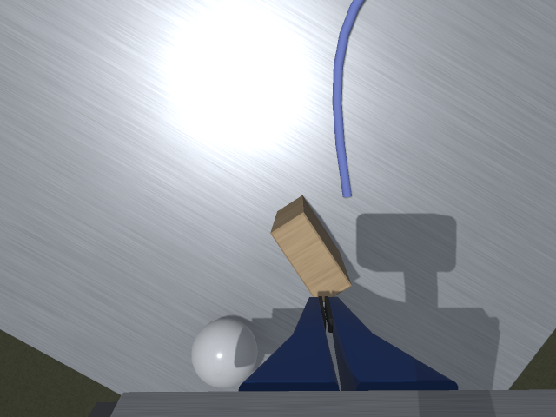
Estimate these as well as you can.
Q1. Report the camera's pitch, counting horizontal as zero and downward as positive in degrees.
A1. 80

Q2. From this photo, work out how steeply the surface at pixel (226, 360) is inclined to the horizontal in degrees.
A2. 22

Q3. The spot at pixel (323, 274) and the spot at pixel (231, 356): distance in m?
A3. 0.079

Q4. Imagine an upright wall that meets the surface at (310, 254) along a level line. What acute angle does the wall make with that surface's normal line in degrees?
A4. 0

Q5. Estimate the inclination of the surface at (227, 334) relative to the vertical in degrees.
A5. 29

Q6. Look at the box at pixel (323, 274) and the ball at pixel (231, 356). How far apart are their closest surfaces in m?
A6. 0.053

